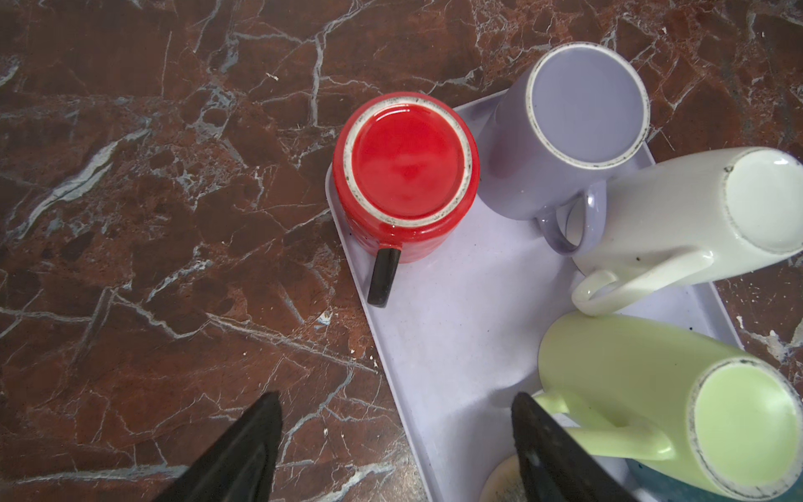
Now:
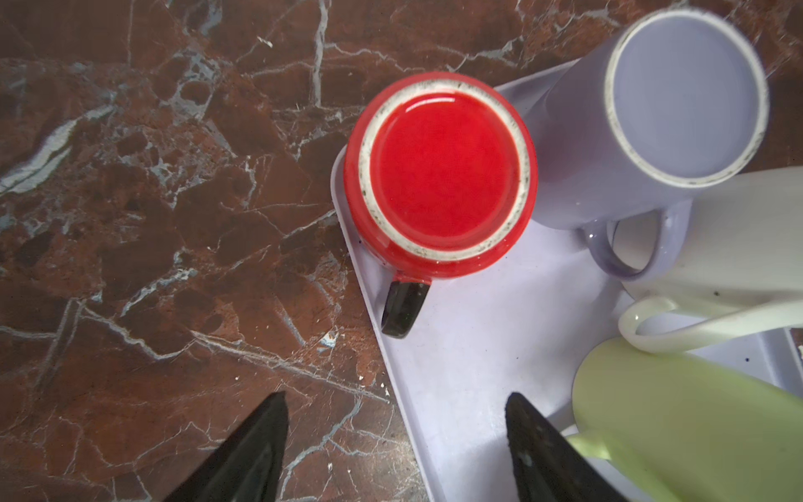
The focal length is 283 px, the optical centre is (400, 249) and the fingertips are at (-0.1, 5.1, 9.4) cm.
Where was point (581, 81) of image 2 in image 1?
[512, 95]
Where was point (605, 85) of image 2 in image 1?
[526, 96]
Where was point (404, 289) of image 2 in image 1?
[381, 258]
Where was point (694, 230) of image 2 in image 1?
[615, 209]
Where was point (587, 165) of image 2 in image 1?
[526, 161]
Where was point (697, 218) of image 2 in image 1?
[616, 199]
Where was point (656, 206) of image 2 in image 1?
[579, 188]
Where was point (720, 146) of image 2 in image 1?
[615, 139]
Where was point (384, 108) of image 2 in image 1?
[362, 118]
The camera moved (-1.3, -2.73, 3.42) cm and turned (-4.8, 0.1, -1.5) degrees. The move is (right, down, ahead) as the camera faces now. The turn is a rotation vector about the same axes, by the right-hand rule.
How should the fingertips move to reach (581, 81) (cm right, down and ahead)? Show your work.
In image 1: (512, 95)
Lens distortion: small
Corrected for the turn = (512, 95) rotated by (4.8, -0.1, 1.5) degrees = (522, 66)
Shift in x = 522 - 581 = -59 px
Pixels from centre = 522 - 400 = 122 px
Depth = (focal length * move right - pixels from centre * move ahead) / shift = (283 * (-1.3) - 122 * 3.42) / (-59) = (-367.9 - 417.24) / (-59) = -785.14 / (-59) = 13.3 cm
Right of the camera ~ 8.6 cm
Down from the camera ~ -7.4 cm
From the fingertips = (right, down, depth) - fingertips = (8.6, -7.4, 13.3) - (-0.1, 5.1, 9.4) = (8.7, -12.5, 3.9) cm
Would closing now pinch that exact spot? no
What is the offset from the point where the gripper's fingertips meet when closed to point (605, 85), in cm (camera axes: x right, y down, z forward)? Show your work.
In image 1: (526, 96)
Lens distortion: small
Corrected for the turn = (526, 96) rotated by (4.8, -0.1, 1.5) degrees = (536, 68)
Shift in x = 536 - 605 = -69 px
Pixels from centre = 536 - 400 = 136 px
Depth = (focal length * move right - pixels from centre * move ahead) / shift = (283 * (-1.3) - 136 * 3.42) / (-69) = (-367.9 - 465.12) / (-69) = -833.02 / (-69) = 12.1 cm
Right of the camera ~ 8.8 cm
Down from the camera ~ -6.6 cm
From the fingertips = (right, down, depth) - fingertips = (8.8, -6.6, 12.1) - (-0.1, 5.1, 9.4) = (8.9, -11.7, 2.7) cm
Would closing now pinch that exact spot? no
